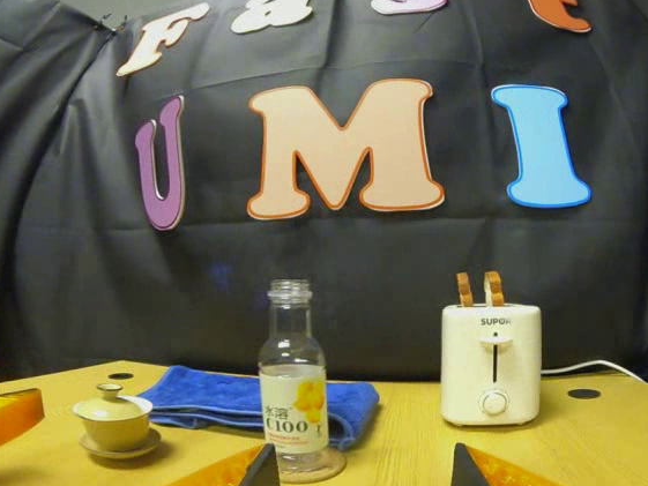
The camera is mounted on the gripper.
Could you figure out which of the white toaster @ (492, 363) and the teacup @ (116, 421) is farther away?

The white toaster.

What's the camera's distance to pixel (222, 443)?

0.349m.

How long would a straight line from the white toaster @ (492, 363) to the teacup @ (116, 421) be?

0.404m.

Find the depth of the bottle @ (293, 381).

0.291m.

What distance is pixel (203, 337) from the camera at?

0.743m.

